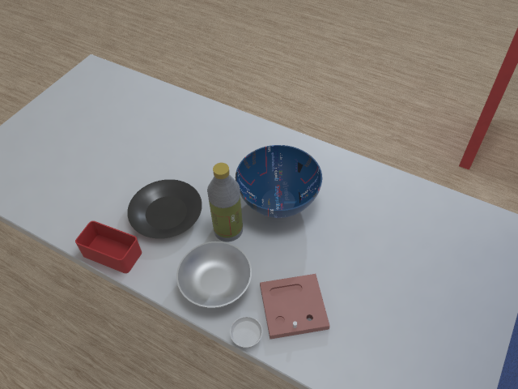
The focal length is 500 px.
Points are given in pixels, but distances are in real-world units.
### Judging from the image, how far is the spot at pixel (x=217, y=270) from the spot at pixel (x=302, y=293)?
0.178 m.

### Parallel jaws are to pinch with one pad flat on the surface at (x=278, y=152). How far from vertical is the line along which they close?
74°.

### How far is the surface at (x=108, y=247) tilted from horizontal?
0°.

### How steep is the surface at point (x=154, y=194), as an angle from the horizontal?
26°.

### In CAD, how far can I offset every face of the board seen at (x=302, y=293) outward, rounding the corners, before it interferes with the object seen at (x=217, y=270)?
0.022 m.

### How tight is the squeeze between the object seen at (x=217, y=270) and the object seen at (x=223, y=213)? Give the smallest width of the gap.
0.024 m.

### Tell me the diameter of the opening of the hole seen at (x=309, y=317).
0.013 m.

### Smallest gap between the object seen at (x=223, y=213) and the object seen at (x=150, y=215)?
0.033 m.

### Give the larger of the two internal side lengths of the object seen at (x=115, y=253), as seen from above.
0.110 m.

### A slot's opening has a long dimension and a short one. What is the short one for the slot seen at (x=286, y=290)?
0.019 m.

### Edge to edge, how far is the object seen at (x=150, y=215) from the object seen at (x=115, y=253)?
0.022 m.

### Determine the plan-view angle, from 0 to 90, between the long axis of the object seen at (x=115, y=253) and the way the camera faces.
65°.

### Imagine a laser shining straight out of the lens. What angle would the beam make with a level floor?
51°.

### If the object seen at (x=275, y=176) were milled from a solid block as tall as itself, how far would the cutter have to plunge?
0.086 m.

